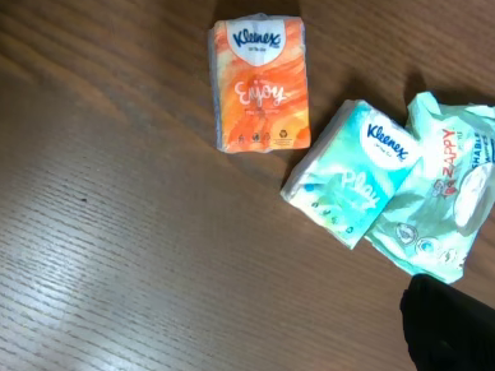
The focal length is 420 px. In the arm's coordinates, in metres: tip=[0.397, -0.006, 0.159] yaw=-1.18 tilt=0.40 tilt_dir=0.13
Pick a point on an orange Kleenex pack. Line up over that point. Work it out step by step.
Orange Kleenex pack: at (255, 42)
Going straight down, the gripper lands at: (163, 188)
Gap right in the picture ≈ 0.050 m
Gap up in the picture ≈ 0.085 m
Picture right, in the arm's axes = (cos(yaw), sin(yaw)) = (cos(-1.18), sin(-1.18)) = (0.381, -0.925)
Picture up, in the arm's axes = (-sin(yaw), cos(yaw)) = (0.925, 0.381)
Move = gap right × picture right + gap up × picture up = 0.050 × (0.381, -0.925) + 0.085 × (0.925, 0.381) = (0.098, -0.014) m
Goal = tip + move = (0.397, -0.006) + (0.098, -0.014) = (0.495, -0.020) m
Distance to move = √(0.098² + (-0.014)²) = 0.099 m
Lined up before moving (within 0.02 m)? 0.099 ≥ 0.02, so no
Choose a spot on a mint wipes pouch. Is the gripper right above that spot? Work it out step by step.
Mint wipes pouch: at (422, 233)
Going straight down, the gripper lands at: (163, 188)
Gap right in the picture ≈ 0.154 m
Gap up in the picture ≈ -0.025 m
Picture right, in the arm's axes = (cos(yaw), sin(yaw)) = (cos(-1.18), sin(-1.18)) = (0.381, -0.925)
Picture up, in the arm's axes = (-sin(yaw), cos(yaw)) = (0.925, 0.381)
Move = gap right × picture right + gap up × picture up = 0.154 × (0.381, -0.925) + (-0.025) × (0.925, 0.381) = (0.036, -0.152) m
Goal = tip + move = (0.397, -0.006) + (0.036, -0.152) = (0.433, -0.158) m
Distance to move = √(0.036² + (-0.152)²) = 0.156 m
Lined up (within 0.02 m)? 0.156 ≥ 0.02, so no
